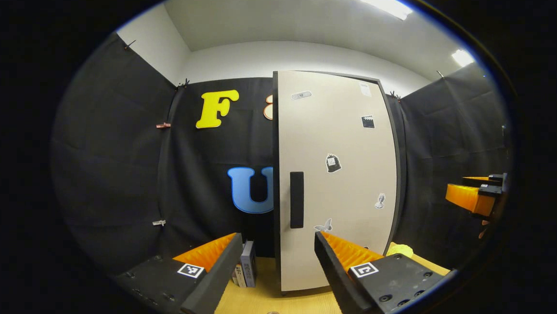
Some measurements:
Query: Which is closest to the camera between the spot at 359,217 and the spot at 241,82? Reply in plain English.
Result: That's the spot at 359,217.
Query: How long would a straight line from the spot at 359,217 to the spot at 238,165 be in inches? Reply in plain English.
Result: 27.4 inches or so.
Query: Guess how far the spot at 365,61 is from the lens. (Unit: inches) Reply in plain English.
Result: The depth is 44.3 inches.
Query: which one is more distant the spot at 154,197 or the spot at 284,215
Reply in plain English.
Result: The spot at 154,197 is more distant.
Query: Is the gap between the camera and the spot at 251,60 smaller than 20 inches? Reply YES or NO.
Result: NO
Query: How far is the spot at 238,165 from me, looking through this camera in inches? Reply in plain English.
Result: About 33.9 inches from the camera.
